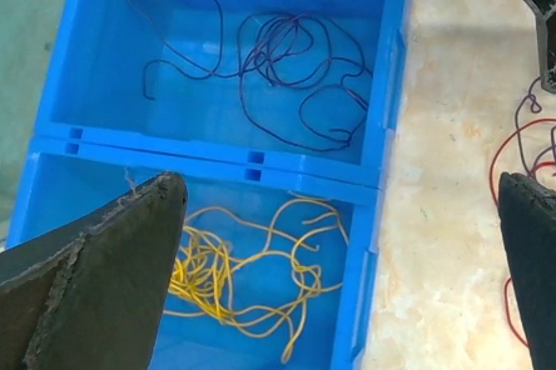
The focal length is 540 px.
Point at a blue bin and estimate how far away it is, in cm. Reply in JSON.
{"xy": [133, 95], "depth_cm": 45.3}
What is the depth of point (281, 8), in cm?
45.4
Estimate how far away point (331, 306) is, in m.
0.404
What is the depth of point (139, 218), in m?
0.117
